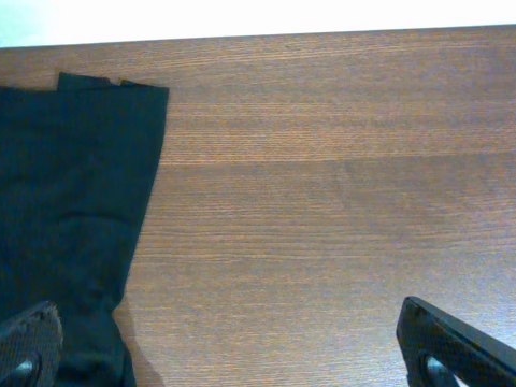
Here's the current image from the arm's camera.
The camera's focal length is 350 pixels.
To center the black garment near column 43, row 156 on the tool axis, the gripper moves 8.1 in left and 2.3 in down.
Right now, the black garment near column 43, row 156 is 14.0 in from the gripper tips.
